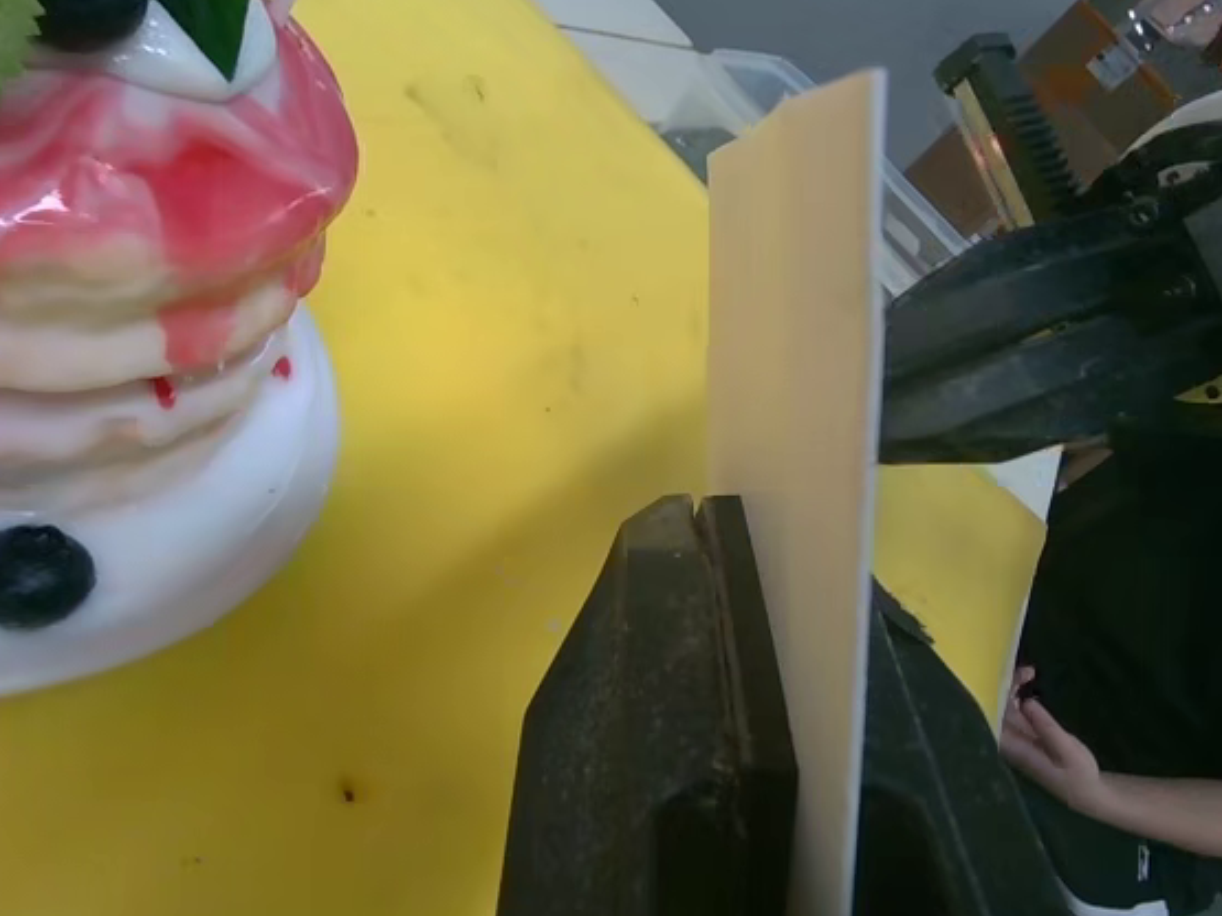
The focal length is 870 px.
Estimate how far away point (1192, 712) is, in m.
0.87
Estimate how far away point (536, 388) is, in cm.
22.3
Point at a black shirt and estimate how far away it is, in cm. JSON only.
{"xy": [1176, 655], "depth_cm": 87.7}
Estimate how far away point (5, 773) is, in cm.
11.0
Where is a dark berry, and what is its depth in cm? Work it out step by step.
Location: (25, 578)
Endpoints: (27, 527), (27, 628)
Span in pixels = 628 - 527 = 101 px
Real span ≈ 1.3 cm
Distance = focal length · real span / span in pixels = 870 · 1.3 / 101 = 11.2 cm
